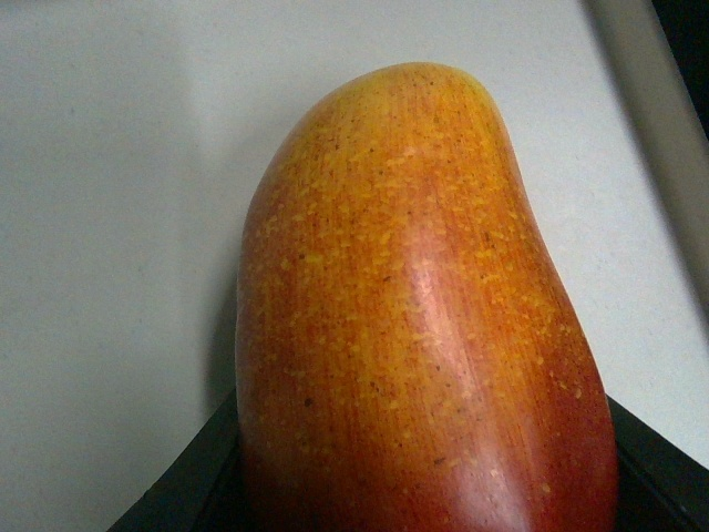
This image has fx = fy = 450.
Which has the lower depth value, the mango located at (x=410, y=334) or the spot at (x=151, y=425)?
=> The mango located at (x=410, y=334), it seems.
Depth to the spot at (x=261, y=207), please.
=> It's 7.0 cm away.
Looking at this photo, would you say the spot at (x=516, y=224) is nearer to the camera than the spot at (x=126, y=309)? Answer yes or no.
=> Yes.
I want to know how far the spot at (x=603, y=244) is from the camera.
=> Approximately 11.9 cm.
